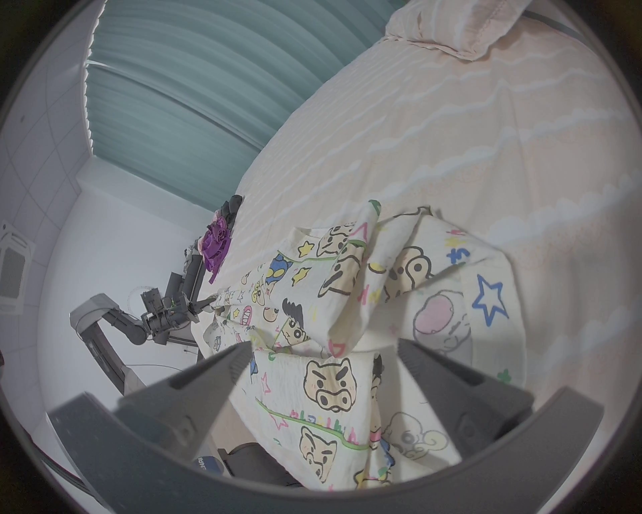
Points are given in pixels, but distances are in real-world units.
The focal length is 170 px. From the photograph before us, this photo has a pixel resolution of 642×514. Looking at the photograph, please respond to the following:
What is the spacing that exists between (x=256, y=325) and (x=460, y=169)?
1.062 feet

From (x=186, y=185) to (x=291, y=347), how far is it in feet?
8.827

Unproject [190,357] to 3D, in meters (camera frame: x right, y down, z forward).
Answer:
(-1.990, 1.525, 1.999)

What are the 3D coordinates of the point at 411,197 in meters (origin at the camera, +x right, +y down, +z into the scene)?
(0.079, -0.052, 0.136)

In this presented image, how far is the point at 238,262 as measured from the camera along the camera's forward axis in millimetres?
460

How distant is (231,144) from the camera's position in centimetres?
141.8

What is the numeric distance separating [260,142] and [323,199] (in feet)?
5.454

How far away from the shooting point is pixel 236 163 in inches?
64.30

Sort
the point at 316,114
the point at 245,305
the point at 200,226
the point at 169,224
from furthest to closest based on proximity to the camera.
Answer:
the point at 200,226 > the point at 169,224 > the point at 316,114 > the point at 245,305

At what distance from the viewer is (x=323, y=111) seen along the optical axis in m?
0.446

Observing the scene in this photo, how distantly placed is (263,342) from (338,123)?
0.430 meters

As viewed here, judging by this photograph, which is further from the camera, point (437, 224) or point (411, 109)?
point (411, 109)

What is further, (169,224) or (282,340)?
(169,224)

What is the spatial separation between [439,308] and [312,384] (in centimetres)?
10.7

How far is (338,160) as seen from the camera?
25.2 centimetres

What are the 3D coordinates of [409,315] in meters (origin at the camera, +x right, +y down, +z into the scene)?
(0.058, 0.038, 0.102)

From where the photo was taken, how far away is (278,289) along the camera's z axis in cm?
17.6

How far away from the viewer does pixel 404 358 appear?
0.079 metres

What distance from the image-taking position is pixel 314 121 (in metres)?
0.467

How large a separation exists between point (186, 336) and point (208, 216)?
6.257 feet

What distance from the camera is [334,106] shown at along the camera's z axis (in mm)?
390

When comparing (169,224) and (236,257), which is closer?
(236,257)

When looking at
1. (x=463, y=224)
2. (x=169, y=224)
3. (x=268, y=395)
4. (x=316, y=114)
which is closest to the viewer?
(x=463, y=224)
